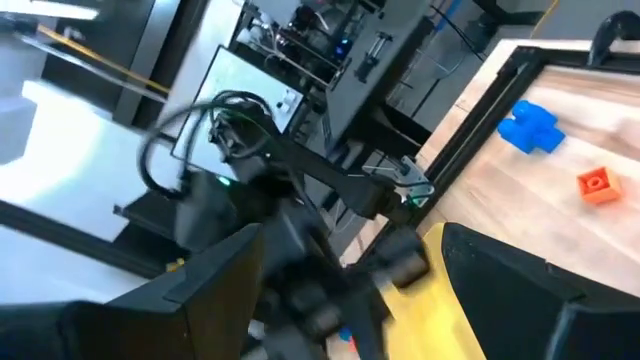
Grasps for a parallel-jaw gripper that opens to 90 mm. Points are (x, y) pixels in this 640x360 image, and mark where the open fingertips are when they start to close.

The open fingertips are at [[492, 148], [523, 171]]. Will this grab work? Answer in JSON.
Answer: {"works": false, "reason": "misses"}

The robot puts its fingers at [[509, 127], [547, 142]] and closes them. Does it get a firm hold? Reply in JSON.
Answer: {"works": true}

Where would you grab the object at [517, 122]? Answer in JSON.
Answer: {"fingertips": [[510, 152], [556, 107]]}

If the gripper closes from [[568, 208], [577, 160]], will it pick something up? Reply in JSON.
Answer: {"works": false, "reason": "misses"}

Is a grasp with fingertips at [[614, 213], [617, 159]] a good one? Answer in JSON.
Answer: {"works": true}

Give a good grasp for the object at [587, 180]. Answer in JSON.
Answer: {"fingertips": [[577, 197], [630, 179]]}

